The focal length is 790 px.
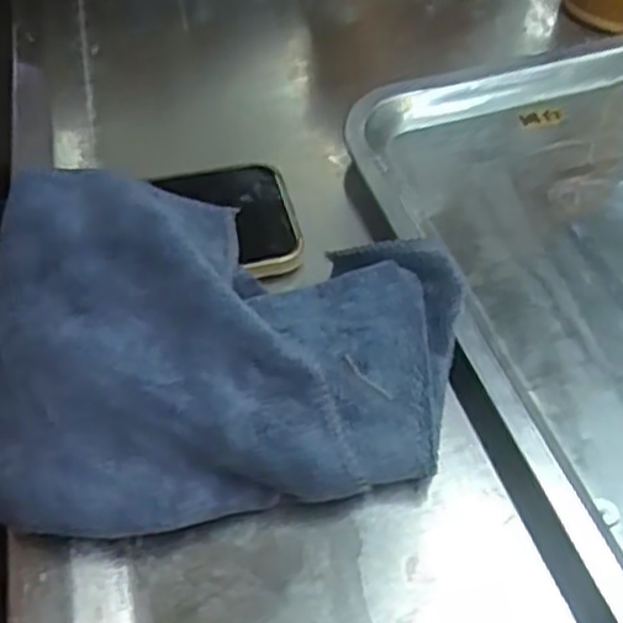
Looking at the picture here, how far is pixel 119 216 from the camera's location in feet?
1.107

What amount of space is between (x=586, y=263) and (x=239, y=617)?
0.767 ft

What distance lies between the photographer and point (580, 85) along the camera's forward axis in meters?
0.474

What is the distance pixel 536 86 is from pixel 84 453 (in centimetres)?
33.5

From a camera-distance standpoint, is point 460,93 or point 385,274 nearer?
point 385,274

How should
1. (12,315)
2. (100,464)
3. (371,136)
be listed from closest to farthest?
(100,464)
(12,315)
(371,136)

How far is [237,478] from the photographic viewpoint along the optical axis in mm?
294

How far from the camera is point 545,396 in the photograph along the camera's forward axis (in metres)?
0.336

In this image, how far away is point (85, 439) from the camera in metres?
0.286

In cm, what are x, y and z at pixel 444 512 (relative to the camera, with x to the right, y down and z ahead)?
(5.1, 7.8, 30.6)

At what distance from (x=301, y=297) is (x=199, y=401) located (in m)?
0.065

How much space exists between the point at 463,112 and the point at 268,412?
0.244 m

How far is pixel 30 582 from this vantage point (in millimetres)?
290

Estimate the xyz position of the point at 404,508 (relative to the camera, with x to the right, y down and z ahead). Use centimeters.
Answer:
(3.6, 7.6, 30.7)

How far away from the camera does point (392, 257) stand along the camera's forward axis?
0.339 meters

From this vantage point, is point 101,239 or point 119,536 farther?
point 101,239

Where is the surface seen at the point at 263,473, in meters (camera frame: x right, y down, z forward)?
(-0.018, 0.059, 0.290)

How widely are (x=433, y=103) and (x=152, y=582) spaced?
11.78 inches

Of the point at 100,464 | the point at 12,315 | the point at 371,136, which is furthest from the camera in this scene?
the point at 371,136

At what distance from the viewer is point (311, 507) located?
30.6 centimetres

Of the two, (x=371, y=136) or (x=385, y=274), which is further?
(x=371, y=136)

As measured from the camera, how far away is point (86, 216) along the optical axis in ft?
1.135

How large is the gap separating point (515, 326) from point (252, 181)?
0.509 ft
